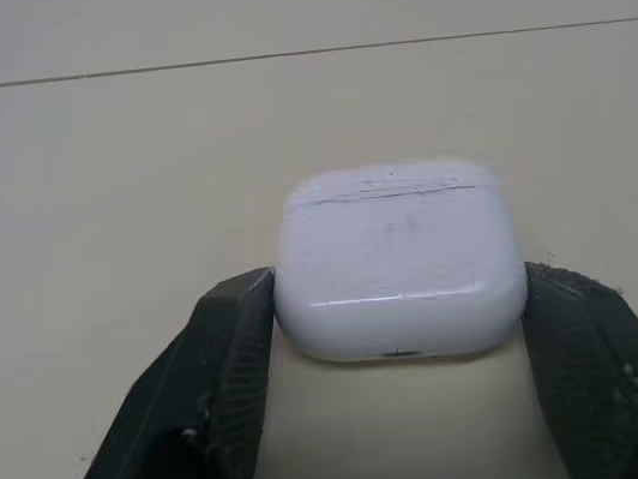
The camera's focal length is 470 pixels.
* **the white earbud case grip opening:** 47mm
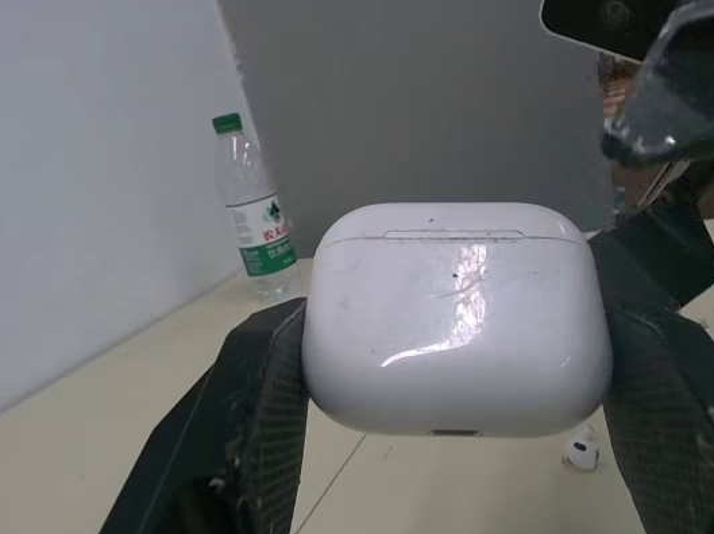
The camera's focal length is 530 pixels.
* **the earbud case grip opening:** 49mm
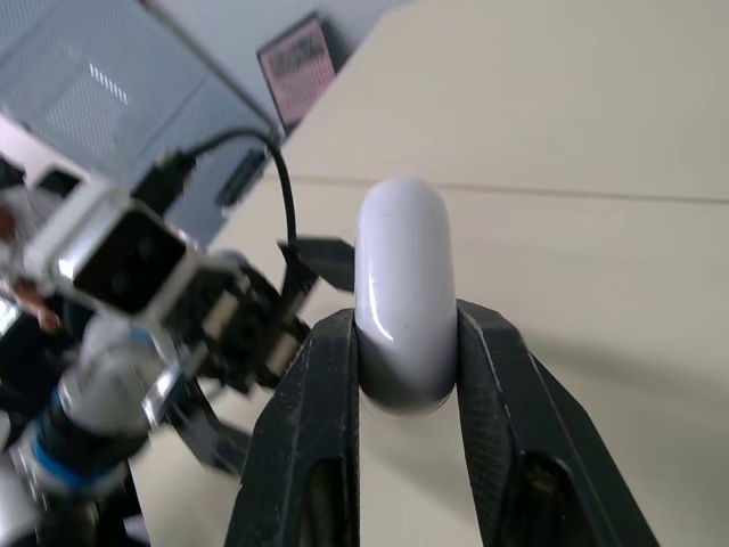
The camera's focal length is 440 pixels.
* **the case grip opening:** 20mm
